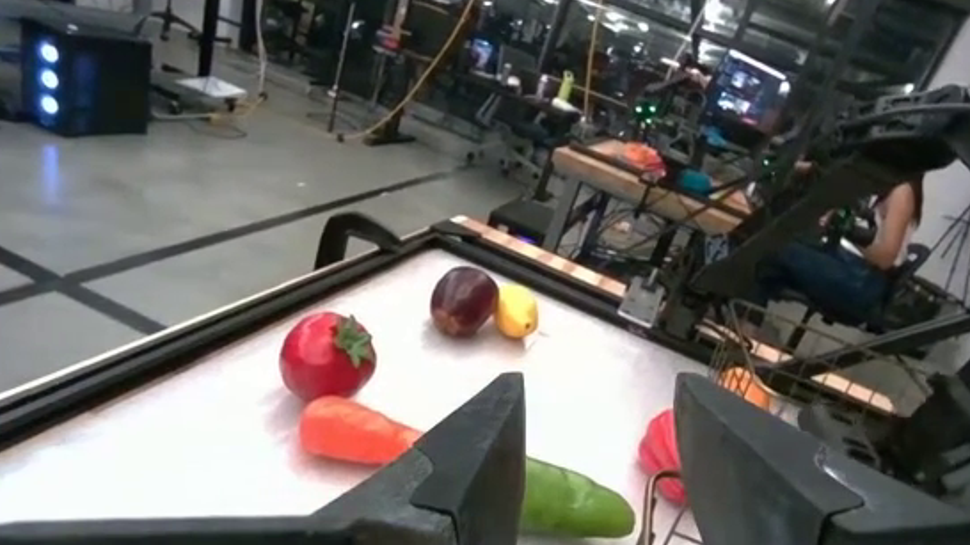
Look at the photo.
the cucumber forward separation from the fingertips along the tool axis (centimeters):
21.5
